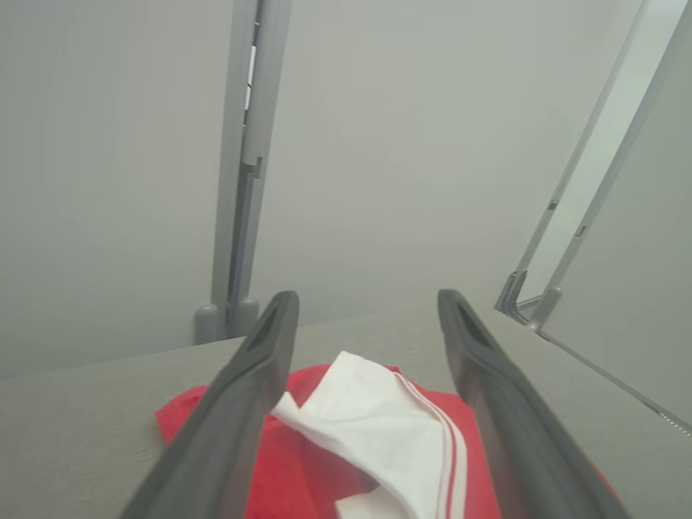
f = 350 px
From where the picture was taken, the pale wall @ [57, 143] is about 419 millimeters away.
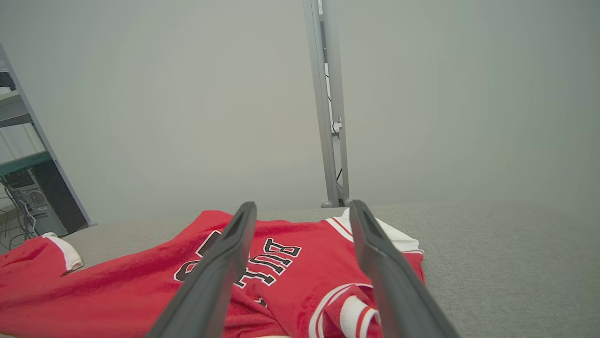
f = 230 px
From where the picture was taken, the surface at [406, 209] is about 409 millimeters away.
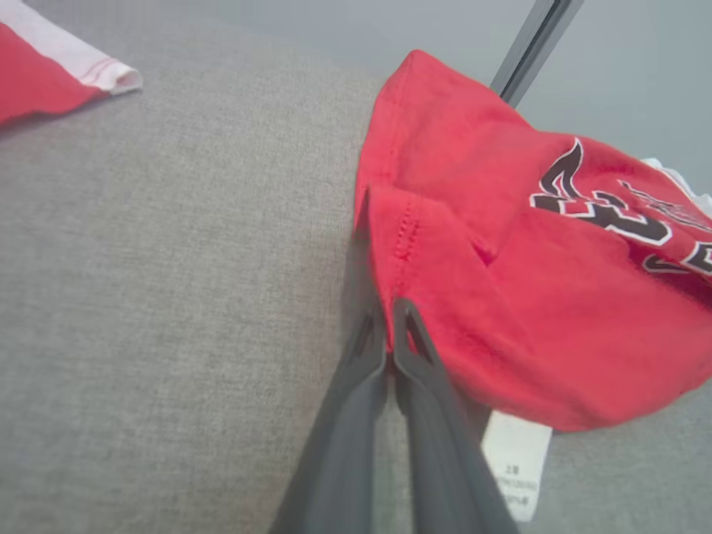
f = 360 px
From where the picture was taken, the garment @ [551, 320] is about 151 millimeters away.
